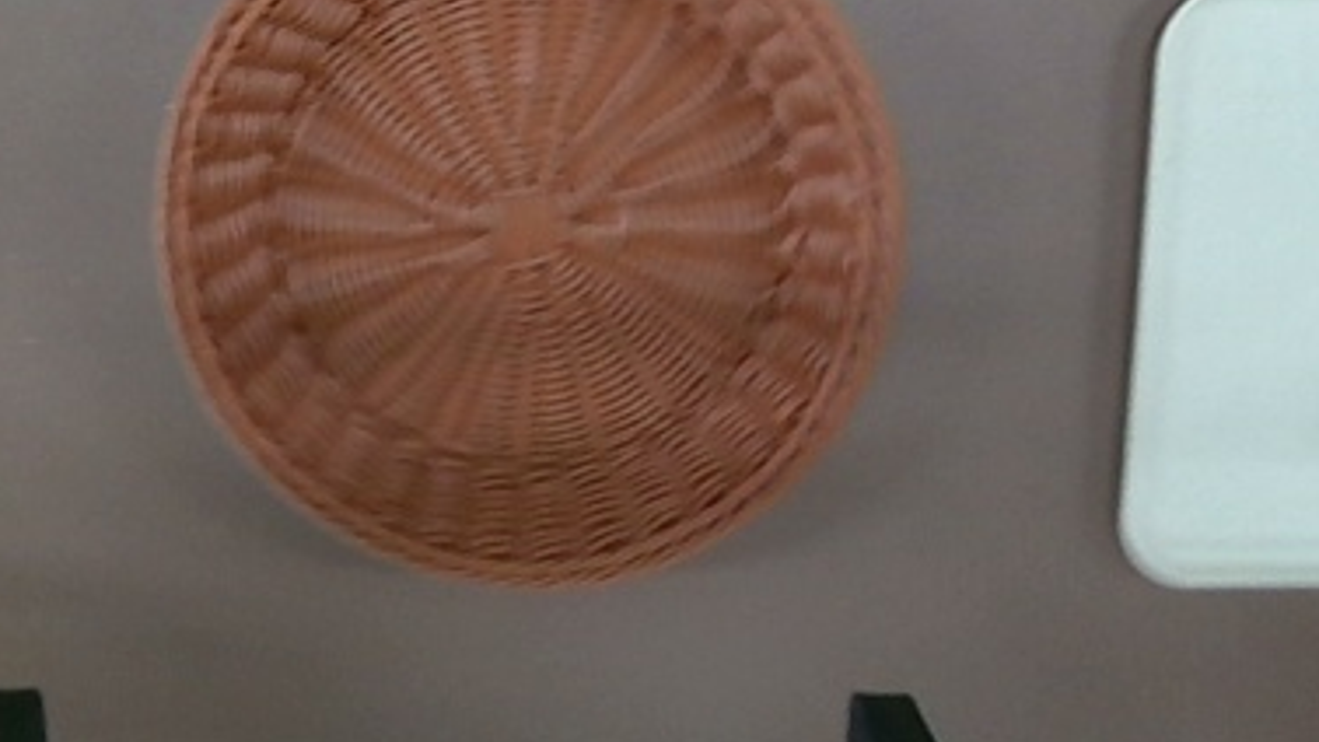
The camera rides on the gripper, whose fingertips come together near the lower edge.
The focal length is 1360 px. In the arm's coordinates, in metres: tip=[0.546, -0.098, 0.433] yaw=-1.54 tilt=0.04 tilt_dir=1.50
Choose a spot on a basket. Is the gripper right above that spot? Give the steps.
Basket: pixel (523, 215)
Going straight down, the gripper lands at: (562, 240)
Offset right in the picture ≈ -0.017 m
Offset up in the picture ≈ 0.012 m
Picture right, in the arm's axes = (cos(yaw), sin(yaw)) = (cos(-1.54), sin(-1.54)) = (0.031, -1.000)
Picture up, in the arm's axes = (-sin(yaw), cos(yaw)) = (1.000, 0.031)
Move = offset right * picture right + offset up * picture up = -0.017 * (0.031, -1.000) + 0.012 * (1.000, 0.031) = (0.011, 0.017) m
Target = tip + move = (0.546, -0.098) + (0.011, 0.017) = (0.557, -0.081) m
Length of the move = sqrt(0.011^2 + 0.017^2) = 0.02025 m
Lined up (within 0.02 m)? 0.02025 >= 0.02, so no
